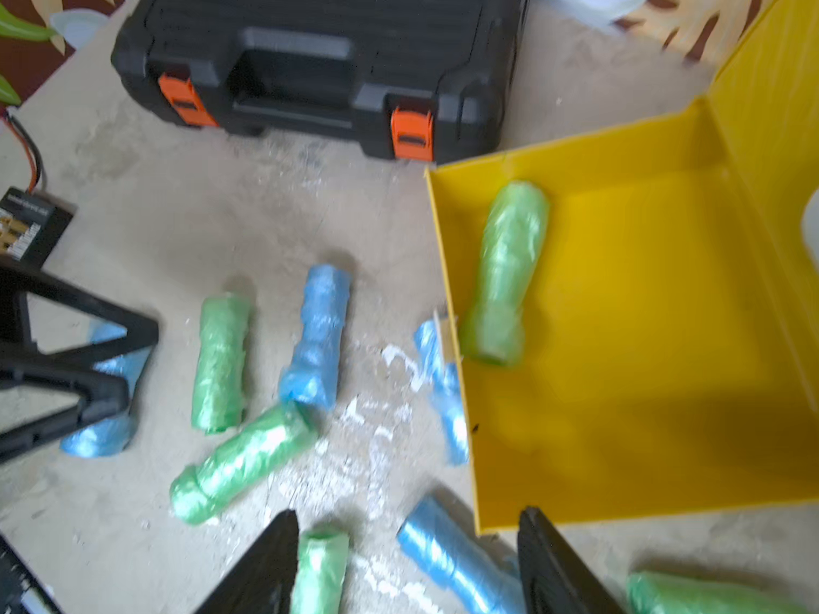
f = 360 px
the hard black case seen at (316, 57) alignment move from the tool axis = Left 83 mm; up 140 mm.
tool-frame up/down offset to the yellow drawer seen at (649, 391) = Down 48 mm.
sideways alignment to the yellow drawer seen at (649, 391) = Right 148 mm.
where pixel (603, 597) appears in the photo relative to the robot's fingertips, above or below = Below.
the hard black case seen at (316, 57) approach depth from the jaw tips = 320 mm.
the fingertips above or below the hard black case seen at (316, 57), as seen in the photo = Below.
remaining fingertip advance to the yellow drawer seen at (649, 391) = 121 mm.
